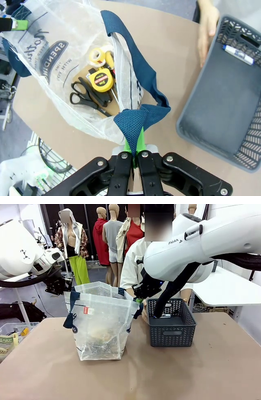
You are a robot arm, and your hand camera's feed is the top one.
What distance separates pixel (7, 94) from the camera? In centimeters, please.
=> about 191.1cm
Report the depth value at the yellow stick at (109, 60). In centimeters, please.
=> about 40.7cm
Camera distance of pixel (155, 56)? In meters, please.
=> about 0.427m
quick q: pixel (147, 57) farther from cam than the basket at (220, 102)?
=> yep
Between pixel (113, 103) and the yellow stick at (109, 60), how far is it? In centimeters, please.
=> about 12.3cm
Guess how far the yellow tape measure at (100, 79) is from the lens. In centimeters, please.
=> about 38.3cm
